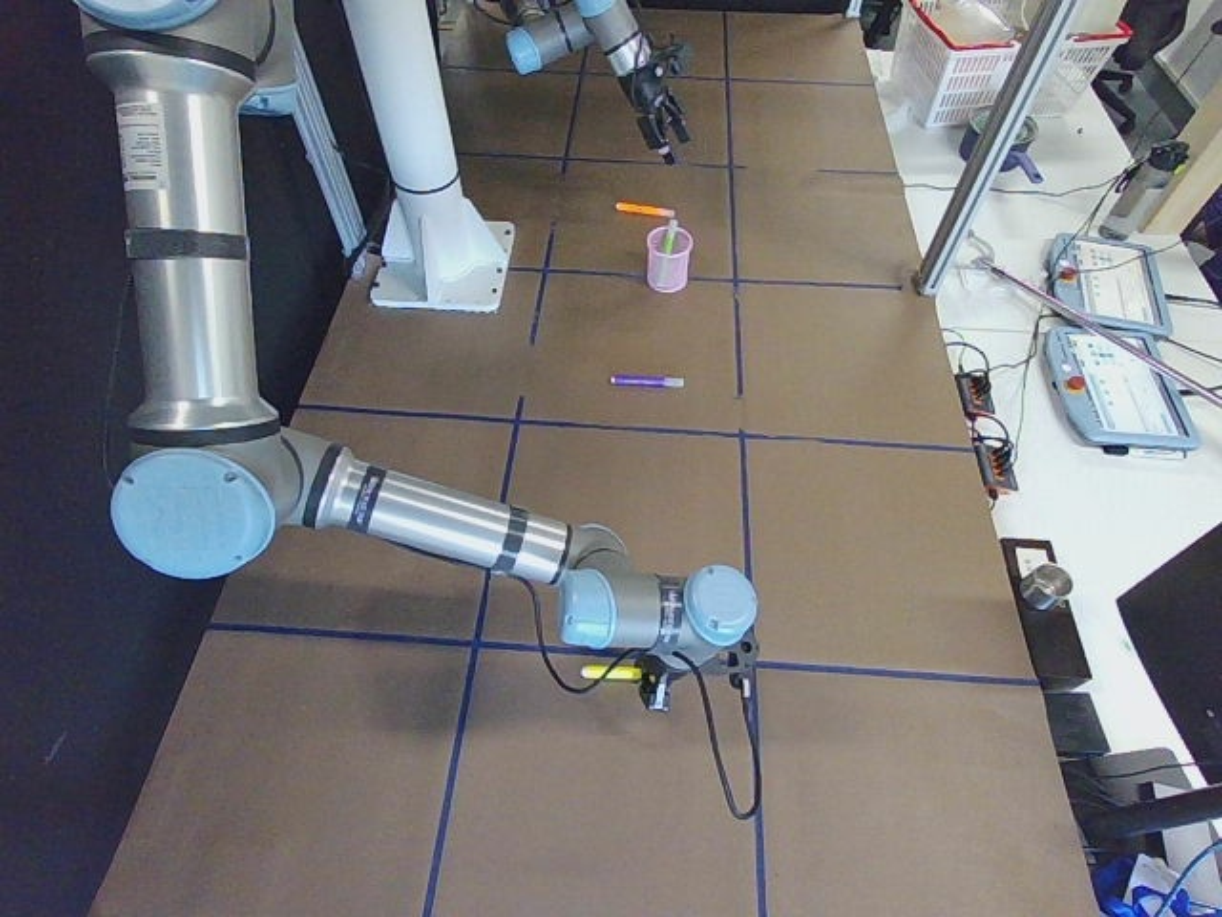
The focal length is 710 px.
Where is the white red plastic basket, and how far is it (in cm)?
(955, 60), 179.8 cm
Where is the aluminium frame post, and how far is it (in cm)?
(1041, 37), 102.7 cm
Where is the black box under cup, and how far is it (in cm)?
(1054, 639), 106.8 cm
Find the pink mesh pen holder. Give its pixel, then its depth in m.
(667, 260), 1.408 m
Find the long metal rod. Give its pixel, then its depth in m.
(1011, 279), 1.601 m
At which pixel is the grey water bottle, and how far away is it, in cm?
(1129, 203), 162.1 cm
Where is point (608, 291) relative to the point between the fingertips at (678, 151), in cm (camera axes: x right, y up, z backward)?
-13.5, -24.3, -10.3
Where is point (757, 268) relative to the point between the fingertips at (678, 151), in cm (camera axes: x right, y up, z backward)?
18.0, -18.5, -14.8
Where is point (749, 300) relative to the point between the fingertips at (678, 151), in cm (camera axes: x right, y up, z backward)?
15.3, -26.5, -9.3
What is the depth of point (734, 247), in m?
1.531
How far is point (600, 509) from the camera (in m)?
1.154
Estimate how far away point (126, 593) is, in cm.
98.8
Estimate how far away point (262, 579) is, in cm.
108.2
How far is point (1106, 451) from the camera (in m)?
1.346
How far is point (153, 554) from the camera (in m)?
0.574
